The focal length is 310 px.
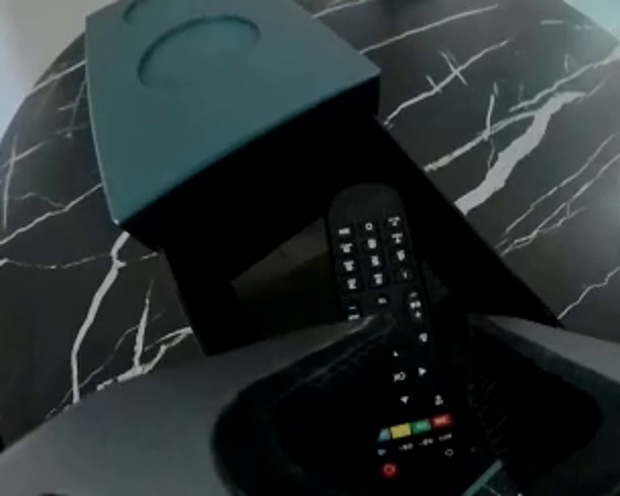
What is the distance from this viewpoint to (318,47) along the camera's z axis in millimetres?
156

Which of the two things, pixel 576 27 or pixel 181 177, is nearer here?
pixel 181 177

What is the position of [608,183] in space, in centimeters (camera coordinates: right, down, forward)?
(22.6, -3.7, 15.9)

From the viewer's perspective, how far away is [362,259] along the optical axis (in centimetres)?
13.4

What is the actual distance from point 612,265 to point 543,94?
17.1cm

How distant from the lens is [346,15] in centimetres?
27.4

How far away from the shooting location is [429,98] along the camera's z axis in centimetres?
21.5

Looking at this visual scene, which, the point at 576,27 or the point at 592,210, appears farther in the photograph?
the point at 576,27

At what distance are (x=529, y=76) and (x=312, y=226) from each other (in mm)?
248

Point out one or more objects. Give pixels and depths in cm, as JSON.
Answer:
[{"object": "round black marble table", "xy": [596, 151], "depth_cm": 16.9}, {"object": "black remote control", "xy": [375, 265], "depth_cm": 13.2}, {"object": "teal container", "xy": [222, 100], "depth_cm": 15.2}]

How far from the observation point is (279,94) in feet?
0.48

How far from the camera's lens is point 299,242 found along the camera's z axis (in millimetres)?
205

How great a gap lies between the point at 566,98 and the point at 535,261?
0.590ft

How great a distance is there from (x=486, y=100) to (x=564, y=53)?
0.16 meters

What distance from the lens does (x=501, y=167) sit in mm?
183

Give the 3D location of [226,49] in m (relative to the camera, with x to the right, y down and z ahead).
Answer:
(-0.059, -0.114, 0.169)

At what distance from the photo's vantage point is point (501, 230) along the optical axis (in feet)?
0.55

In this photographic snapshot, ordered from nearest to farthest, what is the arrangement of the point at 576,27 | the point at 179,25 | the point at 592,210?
the point at 592,210 → the point at 179,25 → the point at 576,27
